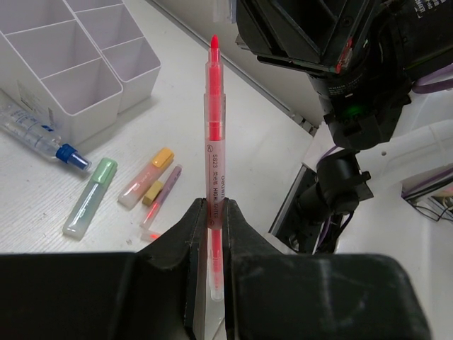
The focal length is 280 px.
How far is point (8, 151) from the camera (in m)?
0.350
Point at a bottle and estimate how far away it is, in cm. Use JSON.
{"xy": [18, 122], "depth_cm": 35.1}
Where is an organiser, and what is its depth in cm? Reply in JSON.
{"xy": [55, 77], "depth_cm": 33.9}
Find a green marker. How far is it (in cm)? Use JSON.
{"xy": [78, 222], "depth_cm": 33.6}
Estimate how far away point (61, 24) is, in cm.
35.4
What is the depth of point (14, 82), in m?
0.354
